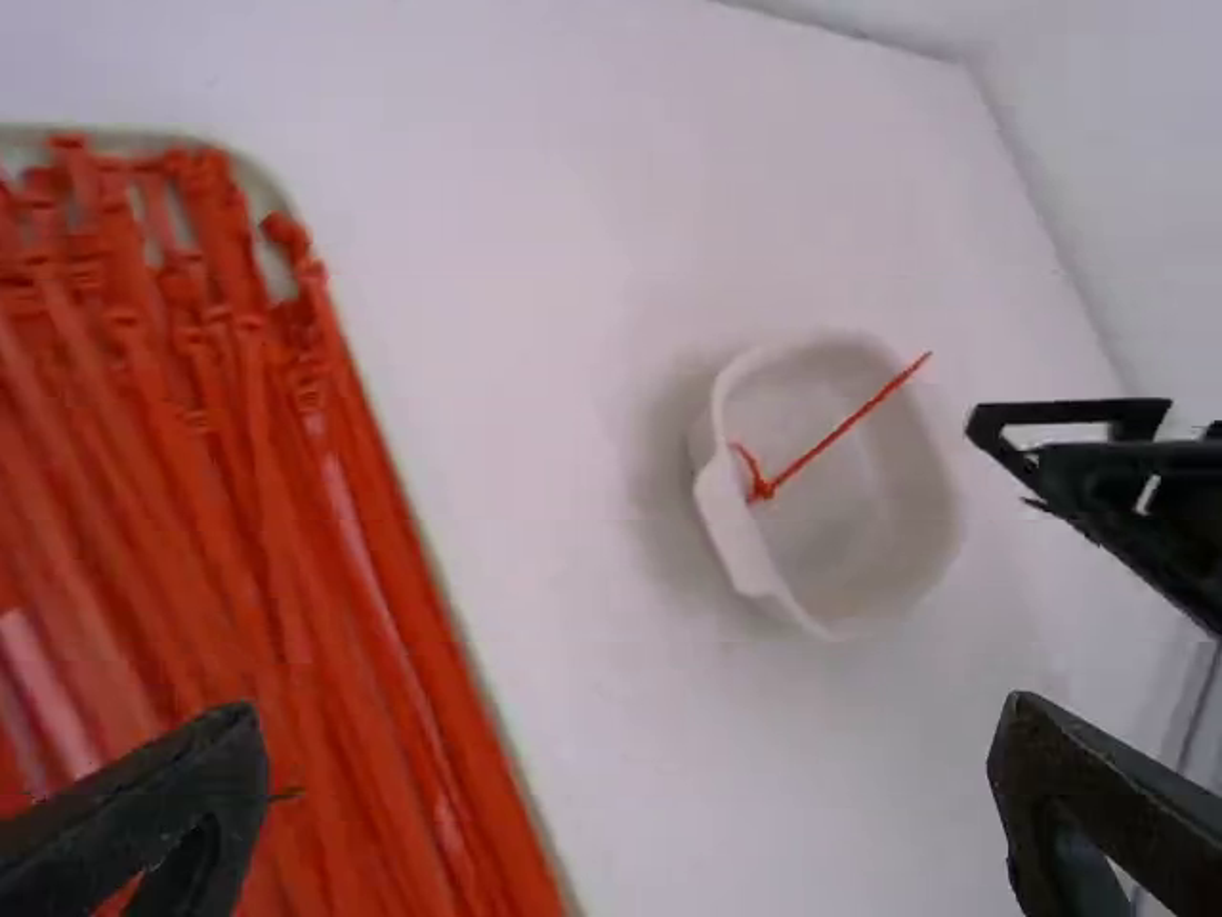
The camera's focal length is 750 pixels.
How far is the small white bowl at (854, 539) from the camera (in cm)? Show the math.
True span ≈ 15.4 cm
Edges: (791, 347), (857, 635)
Apparent span = √((857 - 791)² + (635 - 347)²) = 295 px
Depth = focal length · true span / apparent span = 750 · 15.4 / 295 = 39.2 cm
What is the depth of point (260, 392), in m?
0.232
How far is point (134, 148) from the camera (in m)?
0.239
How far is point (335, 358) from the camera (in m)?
0.254
